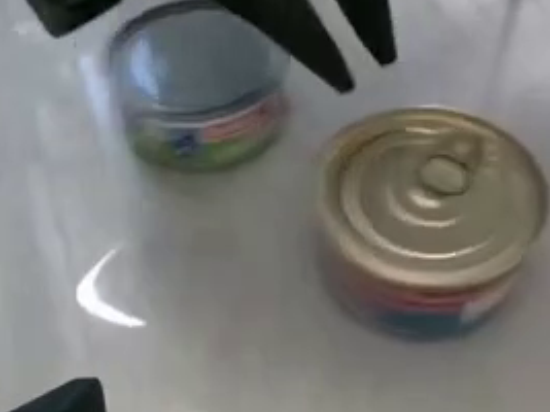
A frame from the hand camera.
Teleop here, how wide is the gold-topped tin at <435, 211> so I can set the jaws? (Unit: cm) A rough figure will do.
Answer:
~8 centimetres
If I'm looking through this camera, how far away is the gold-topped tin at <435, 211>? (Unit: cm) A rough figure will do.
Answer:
~24 centimetres
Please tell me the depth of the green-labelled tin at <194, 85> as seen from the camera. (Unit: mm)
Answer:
~300 millimetres
